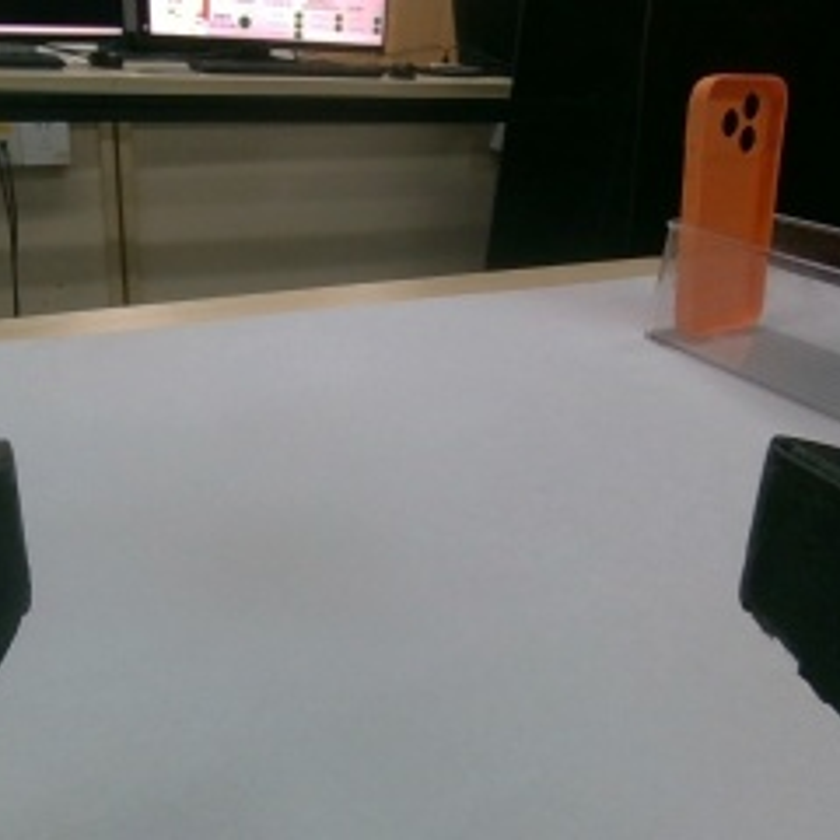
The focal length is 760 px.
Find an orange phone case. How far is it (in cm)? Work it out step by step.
Pixel: (736, 103)
Endpoints: (722, 329), (739, 74)
Span in pixels = sqrt((739 - 722)^2 + (329 - 74)^2) = 256 px
Physical span ≈ 15.4 cm
Depth = focal length * physical span / span in pixels = 760 * 15.4 / 256 = 45.7 cm
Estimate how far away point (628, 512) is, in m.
0.305
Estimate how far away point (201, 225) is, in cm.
160.0
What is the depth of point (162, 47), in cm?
169.1
